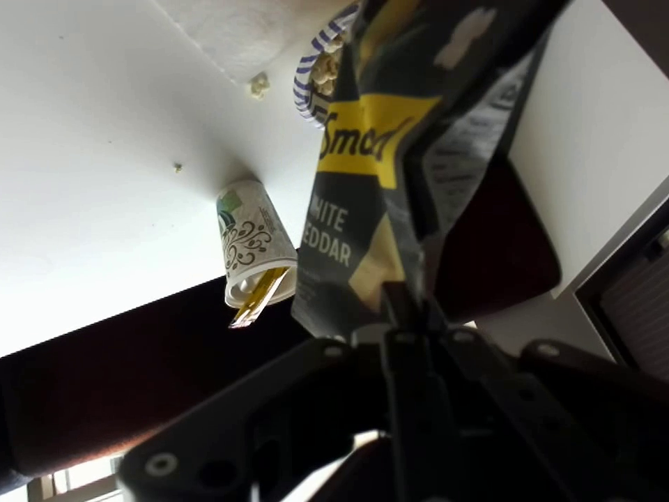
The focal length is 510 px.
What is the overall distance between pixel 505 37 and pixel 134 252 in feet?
1.863

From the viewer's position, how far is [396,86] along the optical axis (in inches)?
5.65

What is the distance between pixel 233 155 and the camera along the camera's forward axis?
1.713ft

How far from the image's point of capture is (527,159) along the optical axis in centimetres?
112.7

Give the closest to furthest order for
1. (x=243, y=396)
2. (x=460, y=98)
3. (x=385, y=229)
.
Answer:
(x=243, y=396) < (x=460, y=98) < (x=385, y=229)

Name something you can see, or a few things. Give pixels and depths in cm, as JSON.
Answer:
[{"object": "snack package", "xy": [361, 184], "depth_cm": 15.9}]

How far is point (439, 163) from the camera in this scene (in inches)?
5.50

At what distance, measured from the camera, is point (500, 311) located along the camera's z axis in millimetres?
1193

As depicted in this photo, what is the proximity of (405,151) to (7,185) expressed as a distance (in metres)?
0.446

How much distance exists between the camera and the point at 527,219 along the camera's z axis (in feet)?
3.857

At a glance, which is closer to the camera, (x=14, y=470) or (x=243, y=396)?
(x=243, y=396)

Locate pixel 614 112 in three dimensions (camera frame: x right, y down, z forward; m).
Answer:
(0.429, -0.213, 0.812)

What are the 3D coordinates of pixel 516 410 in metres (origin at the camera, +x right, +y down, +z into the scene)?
(0.033, 0.029, 0.094)

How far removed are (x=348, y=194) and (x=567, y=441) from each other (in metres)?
0.098

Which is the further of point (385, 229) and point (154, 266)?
point (154, 266)

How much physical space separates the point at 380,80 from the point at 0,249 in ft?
1.744

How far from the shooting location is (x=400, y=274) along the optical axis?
0.507ft

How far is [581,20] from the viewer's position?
80.5cm
